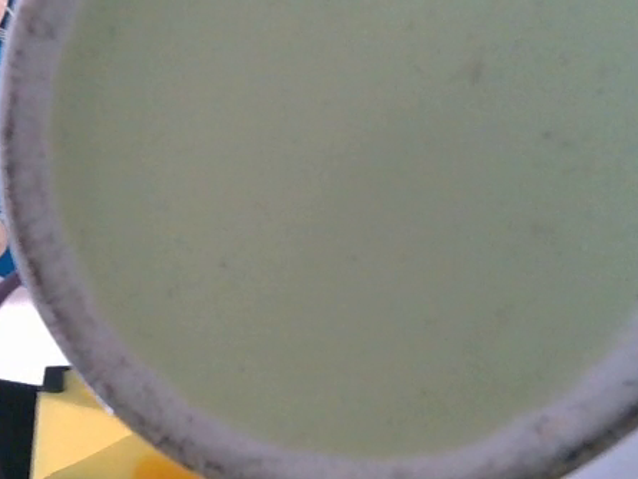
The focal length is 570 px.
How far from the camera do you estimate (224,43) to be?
2.33 inches

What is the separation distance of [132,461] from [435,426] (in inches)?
1.47

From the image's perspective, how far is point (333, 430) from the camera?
55 mm

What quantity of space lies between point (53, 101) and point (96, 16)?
0.034 feet

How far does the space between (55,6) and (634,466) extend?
16.82 inches

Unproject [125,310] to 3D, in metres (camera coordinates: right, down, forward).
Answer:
(-0.020, 0.007, 0.057)

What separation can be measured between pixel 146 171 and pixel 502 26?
0.040 metres

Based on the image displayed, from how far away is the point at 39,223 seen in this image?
2.30 inches

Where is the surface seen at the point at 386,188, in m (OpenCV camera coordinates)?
(0.007, -0.005, 0.058)

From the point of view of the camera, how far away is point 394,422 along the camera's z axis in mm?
55

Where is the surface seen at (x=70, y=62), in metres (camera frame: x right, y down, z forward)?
(-0.027, -0.019, 0.059)

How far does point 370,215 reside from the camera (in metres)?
0.058

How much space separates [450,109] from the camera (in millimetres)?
59

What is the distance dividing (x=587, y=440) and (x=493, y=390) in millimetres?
10

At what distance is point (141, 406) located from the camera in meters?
0.055

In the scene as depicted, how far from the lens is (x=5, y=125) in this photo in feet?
0.195

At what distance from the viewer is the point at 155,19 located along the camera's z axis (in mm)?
59
